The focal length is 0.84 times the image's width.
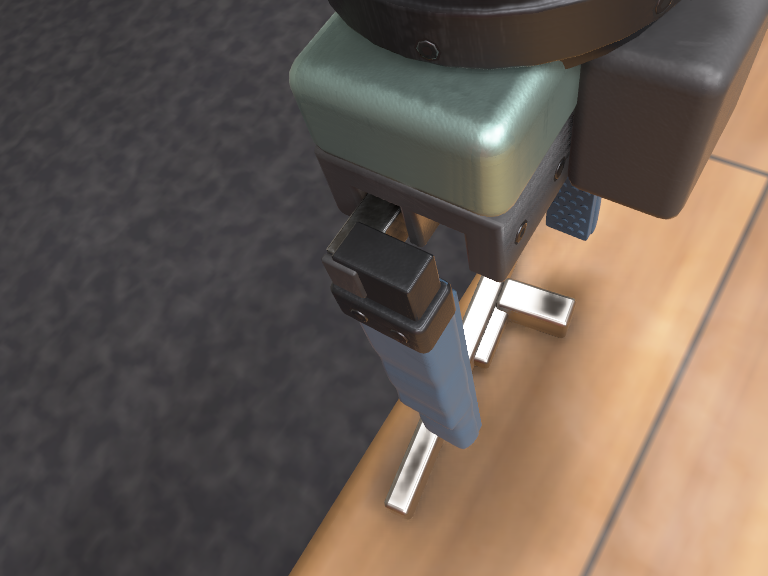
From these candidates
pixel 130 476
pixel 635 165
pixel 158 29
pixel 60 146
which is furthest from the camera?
pixel 158 29

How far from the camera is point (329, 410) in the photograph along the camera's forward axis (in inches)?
41.56

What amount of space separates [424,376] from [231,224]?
117.7 centimetres

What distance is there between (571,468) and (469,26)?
196 mm

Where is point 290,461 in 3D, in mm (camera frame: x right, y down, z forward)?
(-149, 276, 1027)

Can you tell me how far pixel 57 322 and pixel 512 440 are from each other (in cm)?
119.8

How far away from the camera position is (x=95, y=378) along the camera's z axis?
1164mm

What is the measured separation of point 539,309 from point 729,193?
0.10 meters

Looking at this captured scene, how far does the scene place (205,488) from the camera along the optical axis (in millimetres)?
1032

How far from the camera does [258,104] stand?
1416mm

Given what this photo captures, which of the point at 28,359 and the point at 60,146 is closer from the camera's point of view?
the point at 28,359

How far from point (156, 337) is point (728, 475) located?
1094 mm

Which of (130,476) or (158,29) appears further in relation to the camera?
(158,29)

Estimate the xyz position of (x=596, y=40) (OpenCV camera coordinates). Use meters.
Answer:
(0.029, -0.033, 0.087)

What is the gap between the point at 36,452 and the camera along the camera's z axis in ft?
3.66

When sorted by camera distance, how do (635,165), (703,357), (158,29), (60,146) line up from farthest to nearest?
(158,29) > (60,146) > (703,357) > (635,165)

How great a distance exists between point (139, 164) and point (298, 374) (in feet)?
2.10

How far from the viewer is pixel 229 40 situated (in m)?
1.53

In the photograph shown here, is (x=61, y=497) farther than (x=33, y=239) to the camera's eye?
No

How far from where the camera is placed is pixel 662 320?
0.26 m

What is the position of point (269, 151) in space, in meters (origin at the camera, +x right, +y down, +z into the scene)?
(-0.239, -0.285, 1.345)

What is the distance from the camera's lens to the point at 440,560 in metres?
0.23

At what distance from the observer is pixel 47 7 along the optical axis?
1.73 meters
